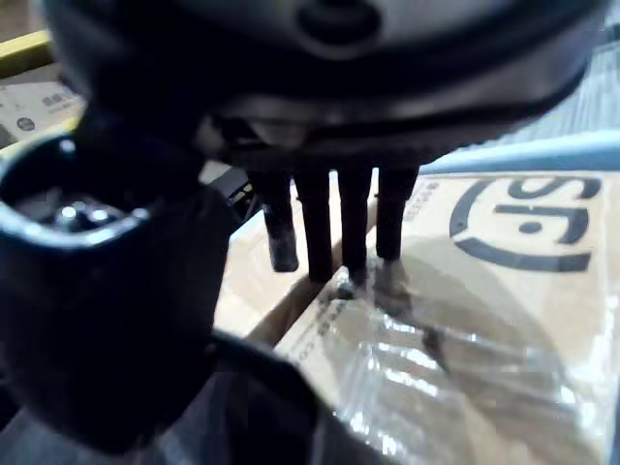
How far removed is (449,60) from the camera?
4.5 centimetres

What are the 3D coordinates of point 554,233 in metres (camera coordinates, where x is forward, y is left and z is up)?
(0.105, -0.087, 0.001)

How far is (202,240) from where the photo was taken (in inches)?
2.39

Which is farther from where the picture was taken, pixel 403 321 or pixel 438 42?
pixel 403 321

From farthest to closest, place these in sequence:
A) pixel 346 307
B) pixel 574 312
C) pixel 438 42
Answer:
pixel 346 307
pixel 574 312
pixel 438 42

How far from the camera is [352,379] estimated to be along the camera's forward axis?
3.27 inches

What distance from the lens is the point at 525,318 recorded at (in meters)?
0.08

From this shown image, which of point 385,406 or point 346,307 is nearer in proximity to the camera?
point 385,406

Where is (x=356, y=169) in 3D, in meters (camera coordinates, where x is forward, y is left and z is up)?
(0.072, -0.010, 0.017)

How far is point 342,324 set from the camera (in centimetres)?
9.6

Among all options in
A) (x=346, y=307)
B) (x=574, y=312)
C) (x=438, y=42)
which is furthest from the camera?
(x=346, y=307)

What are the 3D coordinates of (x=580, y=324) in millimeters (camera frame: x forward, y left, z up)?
(70, -65, -21)

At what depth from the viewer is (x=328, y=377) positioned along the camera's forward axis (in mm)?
86

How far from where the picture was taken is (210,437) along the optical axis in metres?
0.07

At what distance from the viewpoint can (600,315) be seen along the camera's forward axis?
0.227 ft

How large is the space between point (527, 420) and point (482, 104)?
0.07 meters

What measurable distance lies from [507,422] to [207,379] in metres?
0.07

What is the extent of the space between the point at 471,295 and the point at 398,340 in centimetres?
2.7

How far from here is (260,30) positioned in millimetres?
42

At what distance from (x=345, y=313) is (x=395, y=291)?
19mm

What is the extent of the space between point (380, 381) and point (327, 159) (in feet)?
0.20

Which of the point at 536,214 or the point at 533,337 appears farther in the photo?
the point at 536,214

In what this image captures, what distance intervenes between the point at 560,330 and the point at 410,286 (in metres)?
0.04
